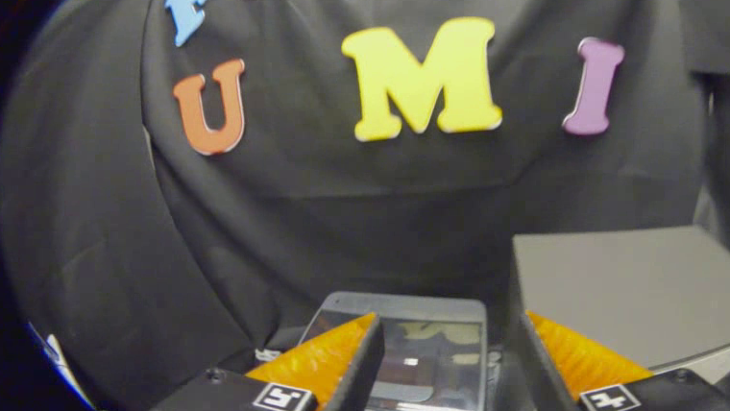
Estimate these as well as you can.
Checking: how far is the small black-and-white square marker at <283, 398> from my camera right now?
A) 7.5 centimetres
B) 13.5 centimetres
A) 7.5 centimetres
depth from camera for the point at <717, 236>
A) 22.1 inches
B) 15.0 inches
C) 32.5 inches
B) 15.0 inches
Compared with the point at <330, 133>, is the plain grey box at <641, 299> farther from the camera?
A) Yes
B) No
B) No
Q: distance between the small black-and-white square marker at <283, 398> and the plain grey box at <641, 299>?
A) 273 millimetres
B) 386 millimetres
B) 386 millimetres
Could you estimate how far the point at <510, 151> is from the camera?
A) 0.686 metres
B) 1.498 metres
A) 0.686 metres
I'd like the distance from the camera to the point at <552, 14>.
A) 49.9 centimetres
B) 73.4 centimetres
A) 49.9 centimetres
